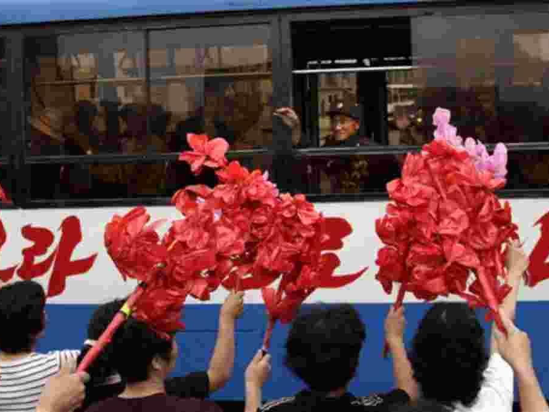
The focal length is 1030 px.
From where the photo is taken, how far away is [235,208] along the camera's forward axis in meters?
3.92

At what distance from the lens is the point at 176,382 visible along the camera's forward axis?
12.2 ft

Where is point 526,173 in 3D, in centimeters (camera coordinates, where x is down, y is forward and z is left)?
(-19, 603, -148)

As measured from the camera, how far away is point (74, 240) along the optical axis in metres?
6.49

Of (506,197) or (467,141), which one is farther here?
(506,197)

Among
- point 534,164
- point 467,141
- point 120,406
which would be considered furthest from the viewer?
point 534,164

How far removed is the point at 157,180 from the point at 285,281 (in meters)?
2.60

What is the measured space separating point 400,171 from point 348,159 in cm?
32

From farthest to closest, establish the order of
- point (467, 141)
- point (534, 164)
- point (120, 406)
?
point (534, 164) → point (467, 141) → point (120, 406)

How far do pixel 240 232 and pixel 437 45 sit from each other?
8.93ft

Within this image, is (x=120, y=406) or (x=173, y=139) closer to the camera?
(x=120, y=406)

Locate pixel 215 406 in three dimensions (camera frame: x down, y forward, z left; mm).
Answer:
(614, 3140, 179)

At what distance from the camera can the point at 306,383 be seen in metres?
3.14

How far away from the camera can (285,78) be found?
6195 mm

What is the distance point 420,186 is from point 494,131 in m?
2.89

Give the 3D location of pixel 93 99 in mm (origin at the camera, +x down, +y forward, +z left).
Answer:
(-671, 6498, 1147)

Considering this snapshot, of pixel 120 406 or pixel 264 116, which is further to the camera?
pixel 264 116

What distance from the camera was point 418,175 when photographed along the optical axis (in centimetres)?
341

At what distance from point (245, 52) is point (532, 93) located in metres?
1.73

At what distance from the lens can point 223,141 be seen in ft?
13.4

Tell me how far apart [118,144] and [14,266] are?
1.05 meters

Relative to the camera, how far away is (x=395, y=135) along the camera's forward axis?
20.3 feet

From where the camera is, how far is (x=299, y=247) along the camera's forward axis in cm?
390
